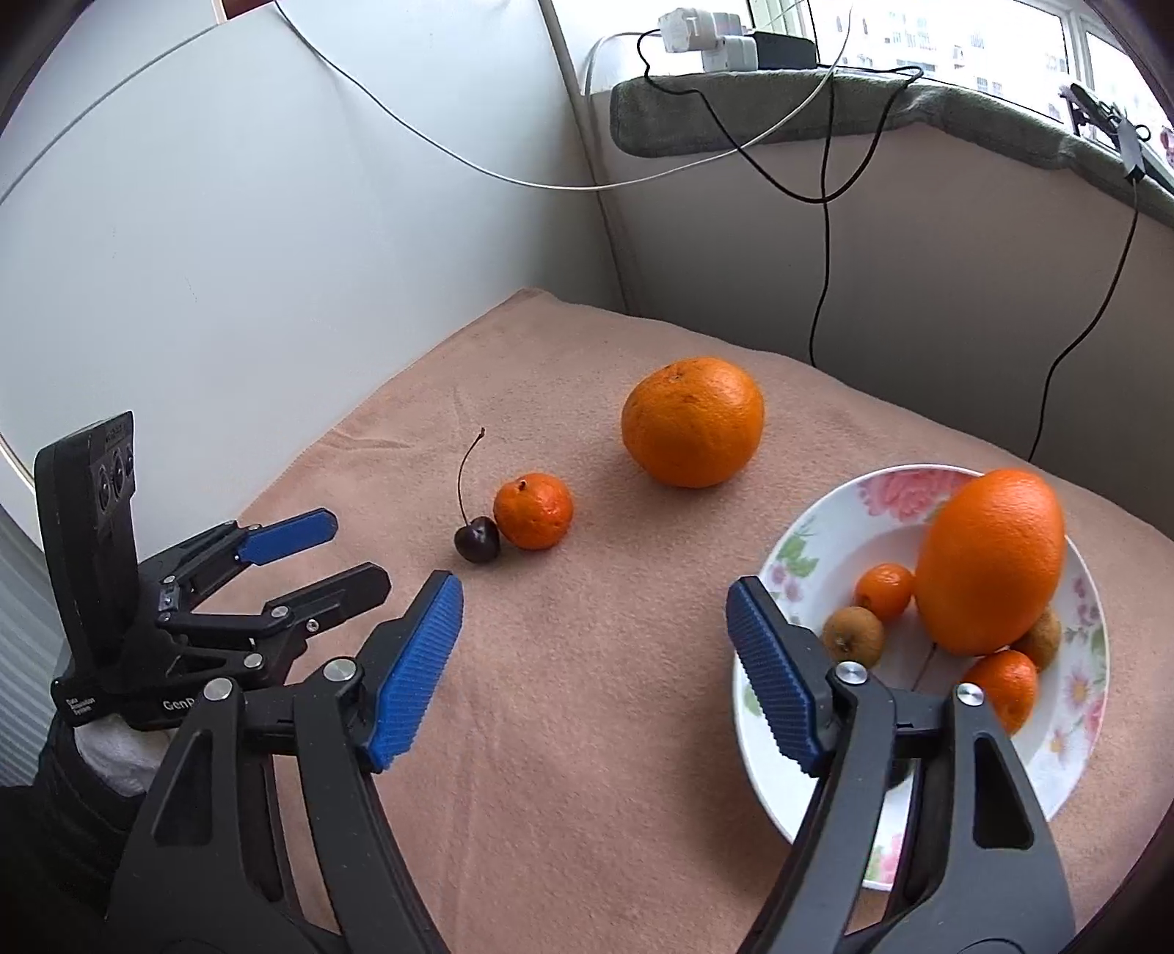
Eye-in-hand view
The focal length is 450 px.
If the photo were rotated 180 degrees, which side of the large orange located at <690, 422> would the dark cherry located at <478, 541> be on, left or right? right
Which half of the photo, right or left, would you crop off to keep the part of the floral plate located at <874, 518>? left
